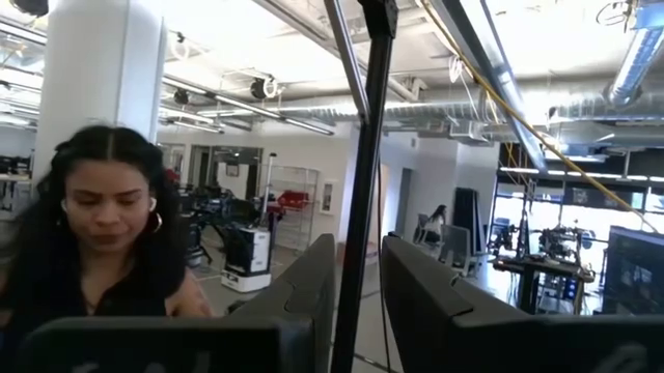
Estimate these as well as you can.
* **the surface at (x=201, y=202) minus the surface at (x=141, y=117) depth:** 3.2 m.
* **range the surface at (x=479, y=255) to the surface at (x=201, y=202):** 3.9 m.
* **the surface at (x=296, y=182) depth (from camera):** 5.3 m.
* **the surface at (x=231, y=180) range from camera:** 5.3 m.
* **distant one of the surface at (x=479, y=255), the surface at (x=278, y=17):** The surface at (x=479, y=255).
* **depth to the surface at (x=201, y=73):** 4.5 m.
